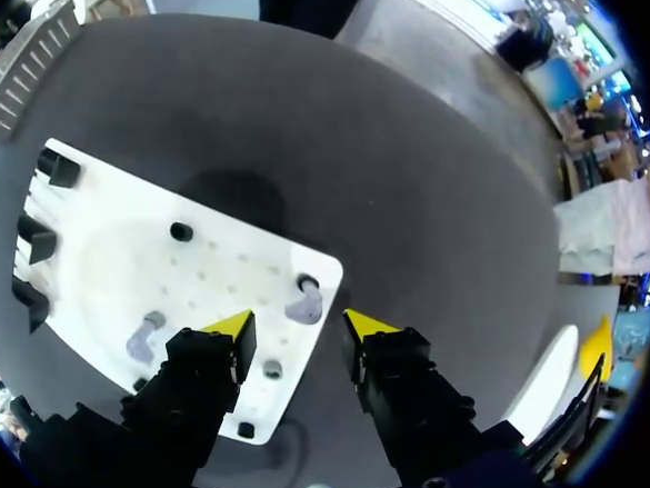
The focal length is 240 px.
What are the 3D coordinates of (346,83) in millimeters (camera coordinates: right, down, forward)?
(19, -125, 154)

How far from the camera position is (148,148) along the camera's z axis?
12.0 centimetres

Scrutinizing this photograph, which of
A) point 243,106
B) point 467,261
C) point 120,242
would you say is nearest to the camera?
point 120,242

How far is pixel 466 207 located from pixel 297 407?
0.674ft

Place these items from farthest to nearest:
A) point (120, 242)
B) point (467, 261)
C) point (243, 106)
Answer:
1. point (467, 261)
2. point (243, 106)
3. point (120, 242)

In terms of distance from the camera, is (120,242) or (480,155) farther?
(480,155)

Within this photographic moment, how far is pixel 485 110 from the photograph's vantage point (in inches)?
44.27

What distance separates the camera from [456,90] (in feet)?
3.526

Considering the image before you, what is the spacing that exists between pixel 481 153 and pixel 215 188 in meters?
0.236

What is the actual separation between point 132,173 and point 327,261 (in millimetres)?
147

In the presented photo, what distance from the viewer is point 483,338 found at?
17.8 cm

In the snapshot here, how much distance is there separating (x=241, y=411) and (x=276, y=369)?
5.1cm

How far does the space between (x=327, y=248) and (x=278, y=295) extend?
0.041 metres

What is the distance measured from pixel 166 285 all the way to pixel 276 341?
0.252 ft

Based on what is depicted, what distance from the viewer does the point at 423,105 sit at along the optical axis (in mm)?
169

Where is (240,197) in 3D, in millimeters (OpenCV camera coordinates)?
(-51, -28, 135)

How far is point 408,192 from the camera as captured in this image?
161mm

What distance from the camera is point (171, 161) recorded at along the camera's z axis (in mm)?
125

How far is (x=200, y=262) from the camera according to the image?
125mm

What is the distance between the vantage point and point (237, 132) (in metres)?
0.135

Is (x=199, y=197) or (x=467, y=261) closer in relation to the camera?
(x=199, y=197)

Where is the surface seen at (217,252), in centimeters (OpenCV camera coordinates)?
(-6.3, 0.6, 12.8)
